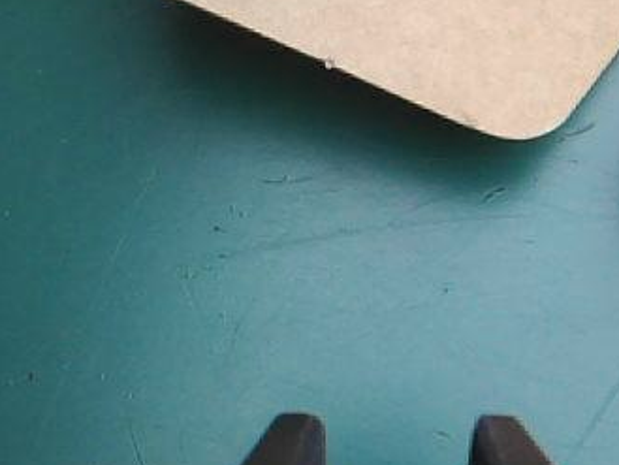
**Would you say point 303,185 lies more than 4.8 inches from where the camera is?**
yes

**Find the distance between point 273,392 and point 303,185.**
Best guess: 2.2 inches.

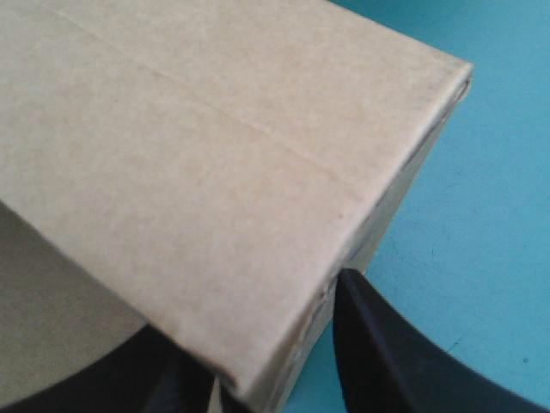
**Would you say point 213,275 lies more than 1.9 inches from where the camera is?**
yes

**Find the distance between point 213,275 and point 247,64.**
Best guess: 2.4 inches.

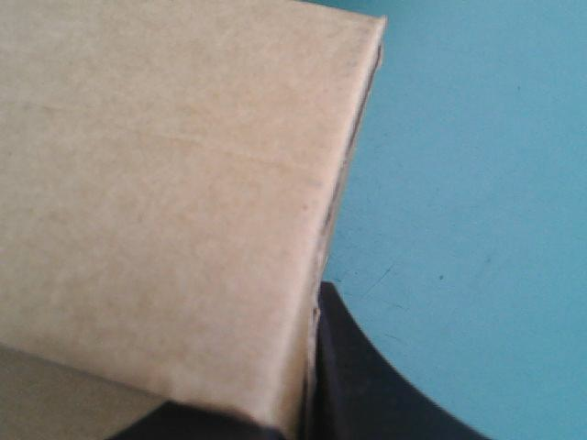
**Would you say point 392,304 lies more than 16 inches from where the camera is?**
no

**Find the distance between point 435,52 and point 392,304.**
Best guess: 7.9 inches.

